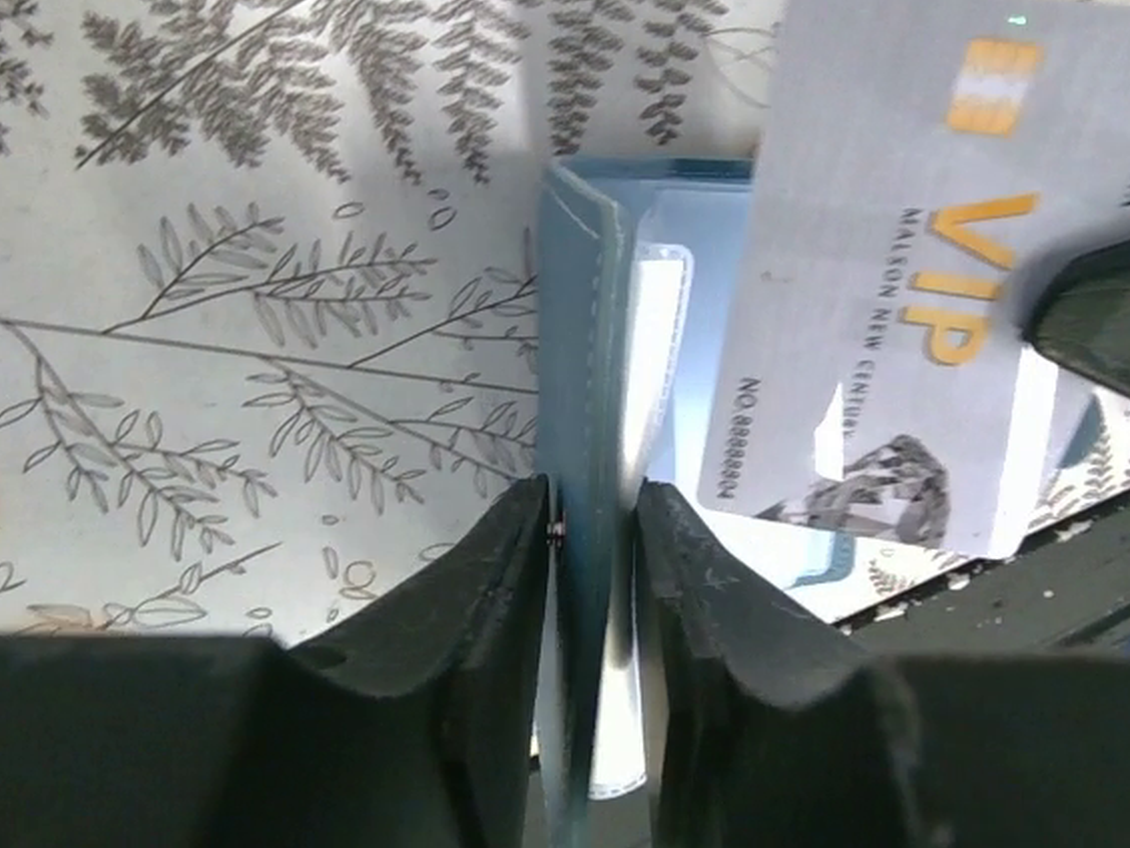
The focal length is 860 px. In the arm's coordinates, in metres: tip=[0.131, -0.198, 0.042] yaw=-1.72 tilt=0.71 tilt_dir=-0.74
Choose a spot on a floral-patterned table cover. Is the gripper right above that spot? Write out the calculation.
Floral-patterned table cover: pixel (153, 203)
Where the gripper would land: (524, 436)
Offset right in the picture ≈ -0.062 m
Offset up in the picture ≈ 0.050 m
Picture right, in the arm's axes = (cos(yaw), sin(yaw)) = (cos(-1.72), sin(-1.72)) = (-0.149, -0.989)
Picture up, in the arm's axes = (-sin(yaw), cos(yaw)) = (0.989, -0.149)
Move = offset right × picture right + offset up × picture up = -0.062 × (-0.149, -0.989) + 0.050 × (0.989, -0.149) = (0.059, 0.054) m
New position = tip + move = (0.131, -0.198) + (0.059, 0.054) = (0.190, -0.144) m
Distance to move = √(0.059² + 0.054²) = 0.080 m
Lined up (within 0.02 m)? 0.080 ≥ 0.02, so no
